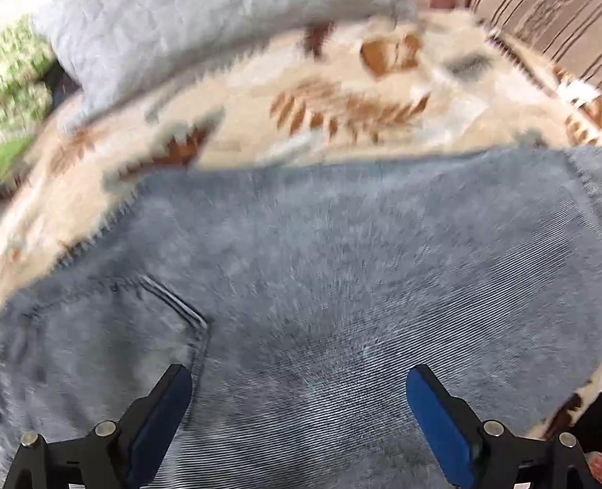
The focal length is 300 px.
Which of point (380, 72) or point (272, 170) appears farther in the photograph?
point (380, 72)

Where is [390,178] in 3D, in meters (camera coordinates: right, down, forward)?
(0.056, -0.043, 0.177)

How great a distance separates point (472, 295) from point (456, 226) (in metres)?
0.044

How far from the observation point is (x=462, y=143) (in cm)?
21.0

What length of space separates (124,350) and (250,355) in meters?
0.075

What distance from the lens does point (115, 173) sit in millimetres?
251

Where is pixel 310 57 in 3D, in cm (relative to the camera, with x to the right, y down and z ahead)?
(1.2, -23.8, 32.0)

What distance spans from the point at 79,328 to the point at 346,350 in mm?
162

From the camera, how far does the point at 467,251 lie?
14.7 centimetres

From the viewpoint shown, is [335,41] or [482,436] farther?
[335,41]

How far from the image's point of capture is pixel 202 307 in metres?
0.150

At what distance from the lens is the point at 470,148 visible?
0.675 feet

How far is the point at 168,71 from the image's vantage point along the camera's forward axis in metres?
0.334

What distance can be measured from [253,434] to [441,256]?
13.2cm

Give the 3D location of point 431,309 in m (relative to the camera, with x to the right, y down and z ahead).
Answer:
(0.065, 0.031, 0.134)

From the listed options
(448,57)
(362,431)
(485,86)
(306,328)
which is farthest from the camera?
(448,57)

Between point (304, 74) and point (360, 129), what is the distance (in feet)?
0.417

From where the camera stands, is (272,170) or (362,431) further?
(272,170)

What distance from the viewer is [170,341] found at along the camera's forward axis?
0.458 ft

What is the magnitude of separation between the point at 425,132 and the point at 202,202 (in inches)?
7.27

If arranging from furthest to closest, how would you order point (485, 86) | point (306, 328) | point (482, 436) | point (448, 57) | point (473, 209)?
point (448, 57)
point (485, 86)
point (473, 209)
point (306, 328)
point (482, 436)

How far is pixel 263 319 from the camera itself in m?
0.143

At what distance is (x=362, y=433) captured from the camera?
0.108 m
